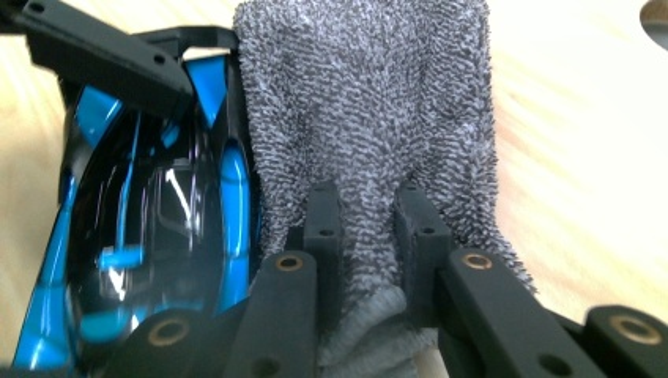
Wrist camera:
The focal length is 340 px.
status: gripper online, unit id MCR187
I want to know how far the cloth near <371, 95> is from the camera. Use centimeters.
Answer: 9.1 cm.
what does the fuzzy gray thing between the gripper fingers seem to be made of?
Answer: it looks like a soft, fluffy fabric, kind of like terry cloth or microfiber.
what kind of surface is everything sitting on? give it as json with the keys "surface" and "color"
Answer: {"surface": "wood-look tabletop", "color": "light tan"}
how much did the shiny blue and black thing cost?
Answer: can't tell from the photo
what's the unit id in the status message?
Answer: the unit id is MCR187.
